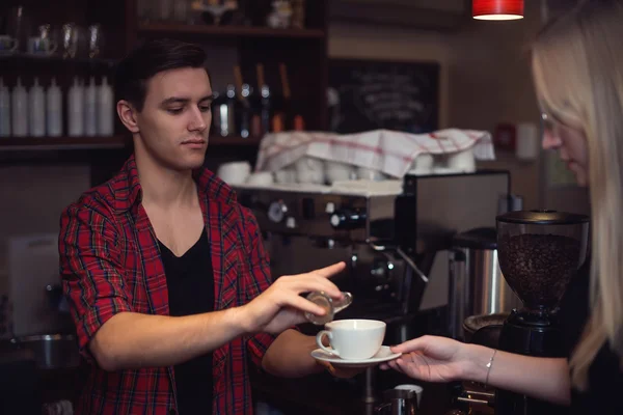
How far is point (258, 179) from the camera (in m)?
3.088
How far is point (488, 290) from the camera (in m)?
2.387
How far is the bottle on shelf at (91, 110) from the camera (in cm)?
314.1
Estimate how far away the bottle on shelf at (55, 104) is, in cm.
306.0
